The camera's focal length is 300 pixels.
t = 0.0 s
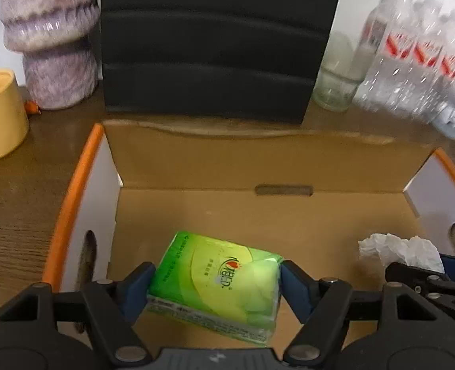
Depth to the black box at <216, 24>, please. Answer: Measured from the camera, the black box at <216, 24> is 11.3 in away.
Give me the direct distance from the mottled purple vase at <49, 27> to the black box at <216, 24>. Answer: distance from the mottled purple vase at <49, 27> to the black box at <216, 24> is roughly 7.5 in
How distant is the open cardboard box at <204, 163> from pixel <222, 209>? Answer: Measured in 3D, the distance from pixel <222, 209> to the open cardboard box at <204, 163> is 1.7 in.
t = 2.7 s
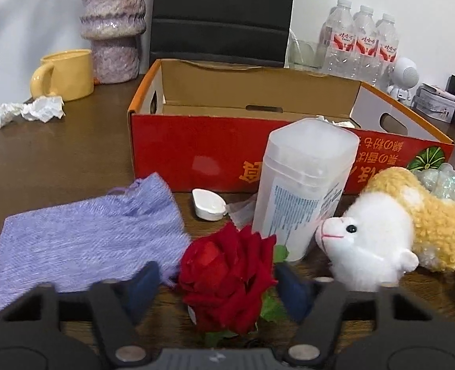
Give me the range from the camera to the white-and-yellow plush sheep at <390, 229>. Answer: The camera depth at the white-and-yellow plush sheep at <390, 229> is 6.3 in.
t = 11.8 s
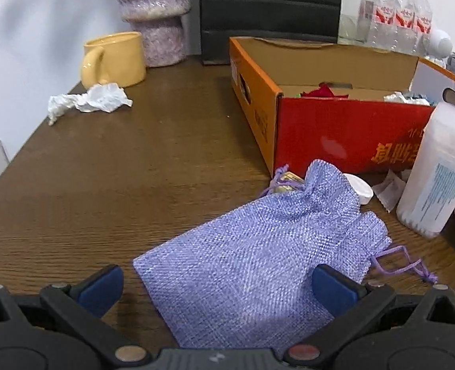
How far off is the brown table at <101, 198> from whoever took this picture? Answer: Relative to the camera, the brown table at <101, 198> sits at a depth of 8.6 in.
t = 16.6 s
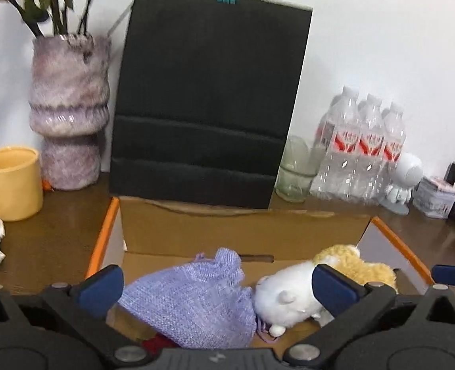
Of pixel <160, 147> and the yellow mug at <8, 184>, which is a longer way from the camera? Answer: Between the yellow mug at <8, 184> and pixel <160, 147>, the one that lies farther from the camera is pixel <160, 147>.
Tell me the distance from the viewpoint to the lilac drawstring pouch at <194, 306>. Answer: The lilac drawstring pouch at <194, 306> has a depth from the camera of 8.0 in.
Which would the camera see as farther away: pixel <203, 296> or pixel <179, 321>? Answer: Of the pair pixel <203, 296> and pixel <179, 321>, the one farther out is pixel <203, 296>.
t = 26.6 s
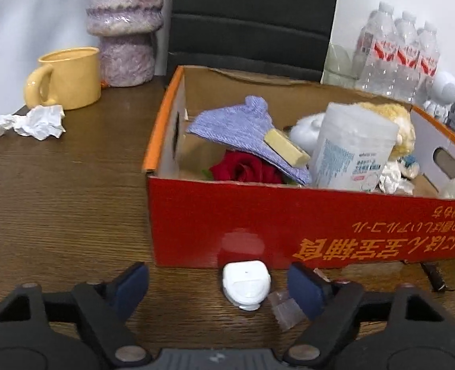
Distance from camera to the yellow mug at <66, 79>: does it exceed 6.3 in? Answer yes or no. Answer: Yes.
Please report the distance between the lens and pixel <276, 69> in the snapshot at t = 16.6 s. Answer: The range from the camera to pixel <276, 69> in the snapshot at t = 16.6 s is 15.6 in.
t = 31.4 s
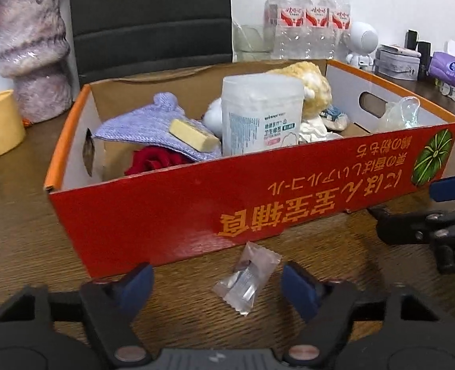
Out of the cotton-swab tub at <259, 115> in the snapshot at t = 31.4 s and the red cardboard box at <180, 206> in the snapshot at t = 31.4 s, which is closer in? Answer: In the depth comparison of the cotton-swab tub at <259, 115> in the snapshot at t = 31.4 s and the red cardboard box at <180, 206> in the snapshot at t = 31.4 s, the closer one is the red cardboard box.
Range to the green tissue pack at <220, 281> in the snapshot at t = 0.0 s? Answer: Seen from the camera, the green tissue pack at <220, 281> in the snapshot at t = 0.0 s lies at a depth of 5.4 in.
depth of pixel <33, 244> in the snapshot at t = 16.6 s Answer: The estimated depth of pixel <33, 244> in the snapshot at t = 16.6 s from the camera is 11.9 in.
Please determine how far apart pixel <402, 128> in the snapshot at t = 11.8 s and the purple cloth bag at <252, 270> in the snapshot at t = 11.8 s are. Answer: Pixel <402, 128> in the snapshot at t = 11.8 s and the purple cloth bag at <252, 270> in the snapshot at t = 11.8 s are 6.7 in apart.
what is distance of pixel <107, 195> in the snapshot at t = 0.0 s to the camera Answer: Measured from the camera, pixel <107, 195> in the snapshot at t = 0.0 s is 8.7 in away.
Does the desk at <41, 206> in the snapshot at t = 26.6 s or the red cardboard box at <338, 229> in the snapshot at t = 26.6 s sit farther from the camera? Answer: Between the desk at <41, 206> in the snapshot at t = 26.6 s and the red cardboard box at <338, 229> in the snapshot at t = 26.6 s, the object deeper in the scene is the desk.
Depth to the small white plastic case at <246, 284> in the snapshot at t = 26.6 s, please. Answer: From the look of it, the small white plastic case at <246, 284> in the snapshot at t = 26.6 s is 6.4 in from the camera.
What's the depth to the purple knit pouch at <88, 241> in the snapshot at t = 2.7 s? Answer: From the look of it, the purple knit pouch at <88, 241> in the snapshot at t = 2.7 s is 6.8 in from the camera.
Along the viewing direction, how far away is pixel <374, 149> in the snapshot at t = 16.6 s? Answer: The range from the camera to pixel <374, 149> in the snapshot at t = 16.6 s is 21.3 in.
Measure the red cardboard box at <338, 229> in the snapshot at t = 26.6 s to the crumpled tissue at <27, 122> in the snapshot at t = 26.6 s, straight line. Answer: The distance separating the red cardboard box at <338, 229> in the snapshot at t = 26.6 s and the crumpled tissue at <27, 122> in the snapshot at t = 26.6 s is roughly 14.0 in.
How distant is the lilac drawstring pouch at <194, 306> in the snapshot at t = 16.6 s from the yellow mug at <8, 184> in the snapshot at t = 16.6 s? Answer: The segment joining the yellow mug at <8, 184> in the snapshot at t = 16.6 s and the lilac drawstring pouch at <194, 306> in the snapshot at t = 16.6 s has a length of 11.5 in.
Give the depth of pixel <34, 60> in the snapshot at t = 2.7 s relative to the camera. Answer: The camera sees pixel <34, 60> in the snapshot at t = 2.7 s at a depth of 22.5 in.
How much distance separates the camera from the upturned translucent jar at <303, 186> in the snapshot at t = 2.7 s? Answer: The depth of the upturned translucent jar at <303, 186> in the snapshot at t = 2.7 s is 6.2 in.
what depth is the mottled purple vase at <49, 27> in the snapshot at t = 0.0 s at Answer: The z-distance from the camera to the mottled purple vase at <49, 27> in the snapshot at t = 0.0 s is 10.1 in.
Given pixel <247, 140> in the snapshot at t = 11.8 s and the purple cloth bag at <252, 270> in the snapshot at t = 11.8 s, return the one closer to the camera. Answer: Depth-wise, of pixel <247, 140> in the snapshot at t = 11.8 s and the purple cloth bag at <252, 270> in the snapshot at t = 11.8 s, the nearer is the purple cloth bag at <252, 270> in the snapshot at t = 11.8 s.
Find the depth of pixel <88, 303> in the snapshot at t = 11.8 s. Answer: The image puts pixel <88, 303> in the snapshot at t = 11.8 s at a depth of 3.9 in.
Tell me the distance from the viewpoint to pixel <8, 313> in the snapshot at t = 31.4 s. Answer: The range from the camera to pixel <8, 313> in the snapshot at t = 31.4 s is 2.6 in.
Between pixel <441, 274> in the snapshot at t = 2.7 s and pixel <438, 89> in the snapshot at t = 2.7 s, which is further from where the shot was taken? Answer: Of pixel <438, 89> in the snapshot at t = 2.7 s and pixel <441, 274> in the snapshot at t = 2.7 s, the more remote from the camera is pixel <438, 89> in the snapshot at t = 2.7 s.
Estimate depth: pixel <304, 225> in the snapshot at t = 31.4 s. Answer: The camera is separated from pixel <304, 225> in the snapshot at t = 31.4 s by 8.3 in.
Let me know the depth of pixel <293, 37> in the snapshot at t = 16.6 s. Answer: The camera sees pixel <293, 37> in the snapshot at t = 16.6 s at a depth of 14.9 in.
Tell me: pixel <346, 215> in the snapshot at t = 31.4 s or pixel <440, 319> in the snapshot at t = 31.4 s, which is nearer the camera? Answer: Of pixel <346, 215> in the snapshot at t = 31.4 s and pixel <440, 319> in the snapshot at t = 31.4 s, the lower depth value goes to pixel <440, 319> in the snapshot at t = 31.4 s.
